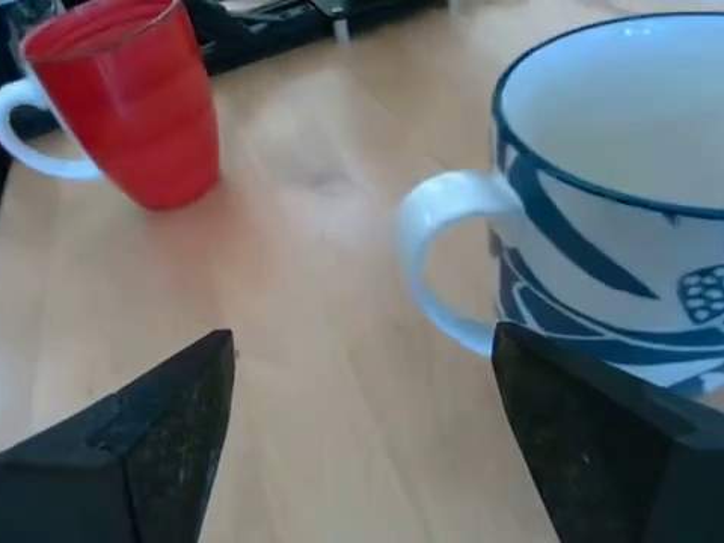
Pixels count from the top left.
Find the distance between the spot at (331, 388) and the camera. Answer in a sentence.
Its depth is about 0.199 metres.
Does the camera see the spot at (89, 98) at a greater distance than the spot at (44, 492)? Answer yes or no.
Yes
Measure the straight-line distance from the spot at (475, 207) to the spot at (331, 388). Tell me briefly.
Close to 0.107 metres.
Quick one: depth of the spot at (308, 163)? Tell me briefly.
Around 0.308 metres.
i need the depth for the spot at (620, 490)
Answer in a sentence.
The camera is 0.071 metres from the spot at (620, 490).
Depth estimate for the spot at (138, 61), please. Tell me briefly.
0.227 metres, roughly.
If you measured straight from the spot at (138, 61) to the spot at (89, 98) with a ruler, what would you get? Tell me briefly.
About 0.030 metres.
